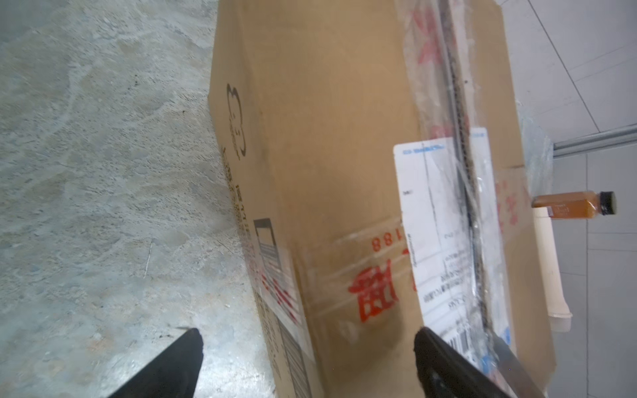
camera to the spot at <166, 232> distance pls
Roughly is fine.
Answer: ~168 mm
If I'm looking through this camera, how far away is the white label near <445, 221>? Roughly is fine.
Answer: ~113 mm
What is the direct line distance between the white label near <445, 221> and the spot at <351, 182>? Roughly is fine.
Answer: ~62 mm
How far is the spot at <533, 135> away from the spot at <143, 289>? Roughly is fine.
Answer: ~781 mm
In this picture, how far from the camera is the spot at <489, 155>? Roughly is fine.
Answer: ~134 mm
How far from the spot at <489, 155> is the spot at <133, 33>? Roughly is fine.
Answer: ~258 mm
